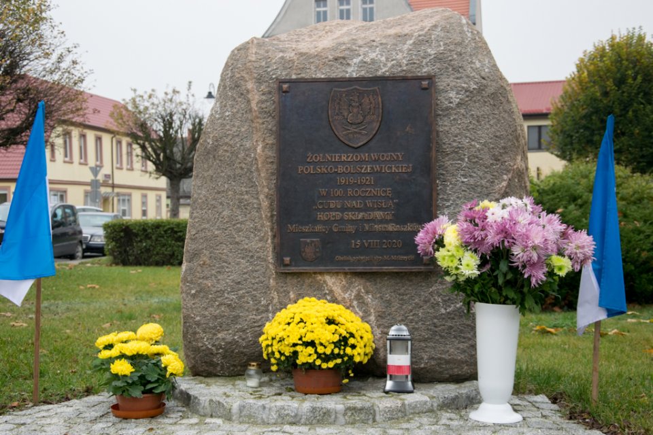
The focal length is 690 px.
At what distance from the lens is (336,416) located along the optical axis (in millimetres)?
4305

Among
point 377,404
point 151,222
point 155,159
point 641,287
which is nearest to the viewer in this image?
point 377,404

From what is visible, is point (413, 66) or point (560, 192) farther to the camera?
point (560, 192)

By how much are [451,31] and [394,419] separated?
2.77 meters

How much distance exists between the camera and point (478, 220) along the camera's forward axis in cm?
419

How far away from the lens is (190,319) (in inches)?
199

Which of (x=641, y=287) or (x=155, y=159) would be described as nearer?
(x=641, y=287)

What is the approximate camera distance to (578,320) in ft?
15.9

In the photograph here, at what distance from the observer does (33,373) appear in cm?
540

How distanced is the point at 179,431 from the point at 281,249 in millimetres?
1456

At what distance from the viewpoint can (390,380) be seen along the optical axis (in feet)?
15.3

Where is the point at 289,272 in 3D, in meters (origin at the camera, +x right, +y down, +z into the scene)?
(-0.27, 0.40, 4.99)

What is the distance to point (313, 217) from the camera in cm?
504

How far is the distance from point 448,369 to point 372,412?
0.84 metres

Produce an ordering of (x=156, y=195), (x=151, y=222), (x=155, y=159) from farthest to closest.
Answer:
1. (x=156, y=195)
2. (x=155, y=159)
3. (x=151, y=222)

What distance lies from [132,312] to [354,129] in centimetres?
493

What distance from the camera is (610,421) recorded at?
434cm

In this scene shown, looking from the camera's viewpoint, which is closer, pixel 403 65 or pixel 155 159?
pixel 403 65

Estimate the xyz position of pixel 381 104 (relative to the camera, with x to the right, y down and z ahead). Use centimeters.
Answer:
(40, -83, 503)

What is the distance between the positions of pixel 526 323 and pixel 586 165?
324cm

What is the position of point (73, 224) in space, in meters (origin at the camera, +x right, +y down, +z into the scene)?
(-7.05, 0.20, 19.16)

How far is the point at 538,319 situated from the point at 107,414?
5651 millimetres

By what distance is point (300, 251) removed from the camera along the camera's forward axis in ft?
16.4
